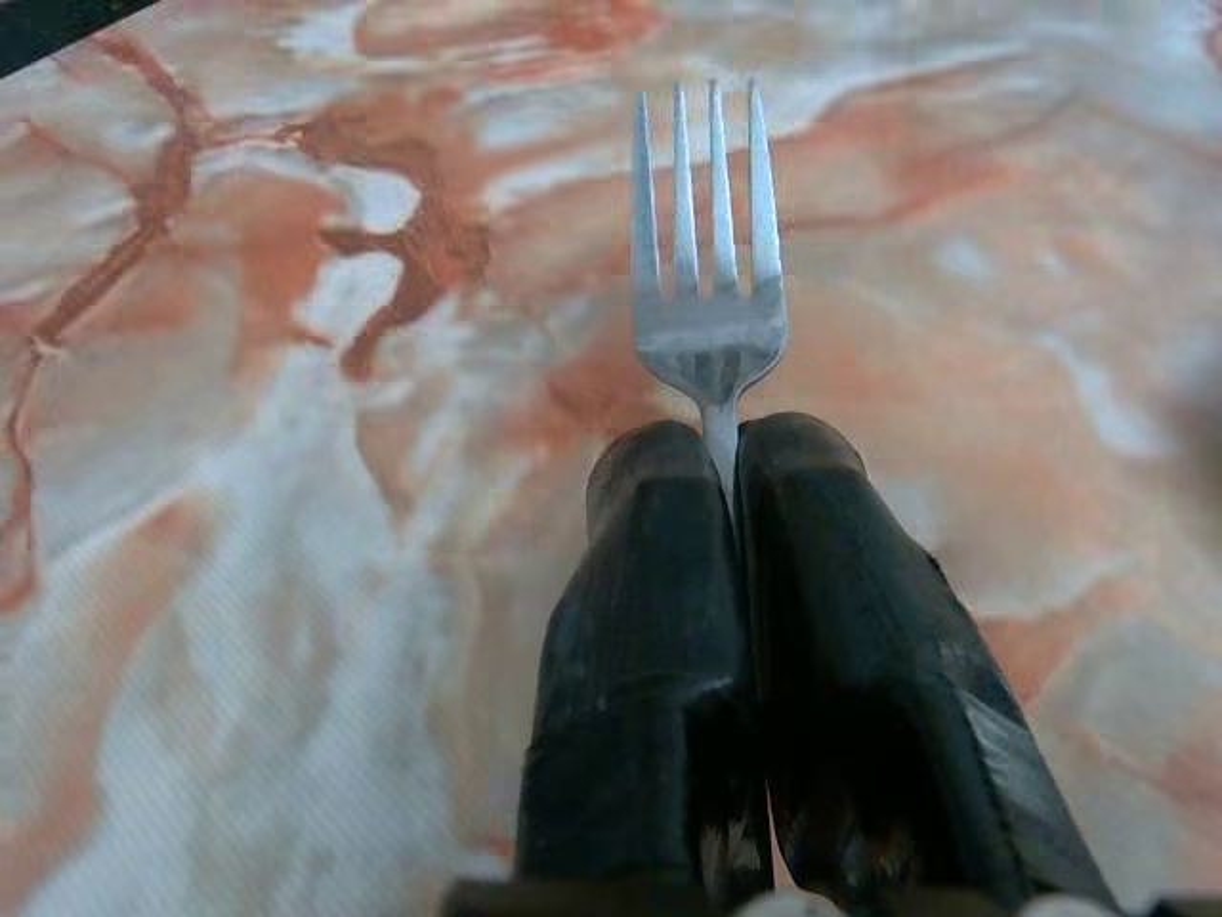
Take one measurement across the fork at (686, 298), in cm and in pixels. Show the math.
True size: about 2.5 cm
Edge pixels: (632, 301), (783, 294)
Size in pixels = sqrt((783 - 632)^2 + (301 - 294)^2) = 151 px
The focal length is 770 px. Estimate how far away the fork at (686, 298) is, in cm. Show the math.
Distance = focal length * true size / size in pixels = 770 * 2.5 / 151 = 12.7 cm
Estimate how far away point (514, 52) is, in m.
0.238
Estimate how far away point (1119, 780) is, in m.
0.102
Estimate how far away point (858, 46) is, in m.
0.222
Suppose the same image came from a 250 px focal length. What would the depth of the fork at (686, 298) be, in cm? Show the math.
Distance = focal length * true size / size in pixels = 250 * 2.5 / 151 = 4.1 cm
